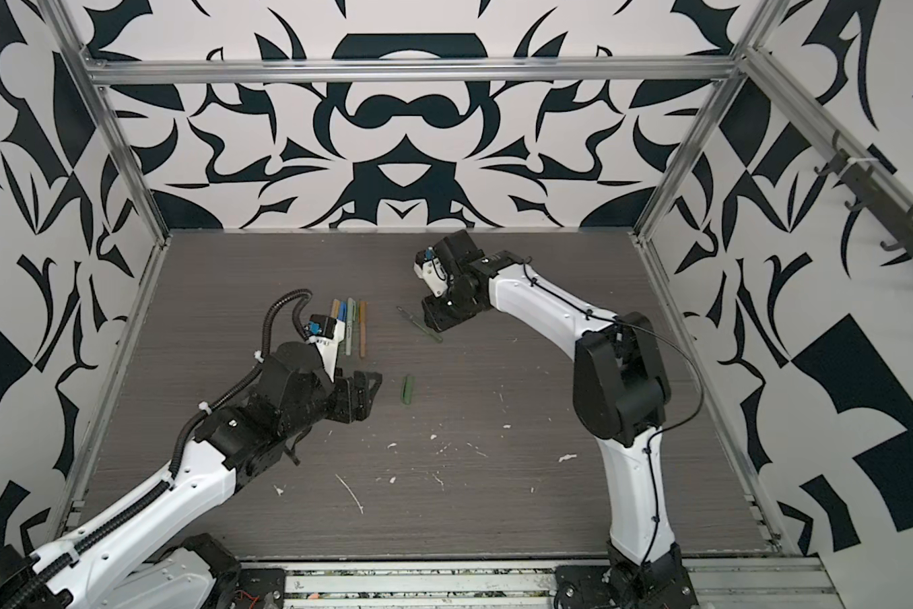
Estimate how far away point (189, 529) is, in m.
0.514
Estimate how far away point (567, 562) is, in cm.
78.2
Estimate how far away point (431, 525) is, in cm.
81.8
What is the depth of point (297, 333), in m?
0.688
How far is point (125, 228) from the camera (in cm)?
112.8
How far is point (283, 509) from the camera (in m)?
0.844
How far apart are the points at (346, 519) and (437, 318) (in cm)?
36.3
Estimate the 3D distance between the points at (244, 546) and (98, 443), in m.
0.344
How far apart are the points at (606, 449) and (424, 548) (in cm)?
35.2
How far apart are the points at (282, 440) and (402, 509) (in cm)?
34.2
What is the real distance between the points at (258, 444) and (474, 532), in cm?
43.8
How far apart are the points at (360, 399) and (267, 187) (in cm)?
66.8
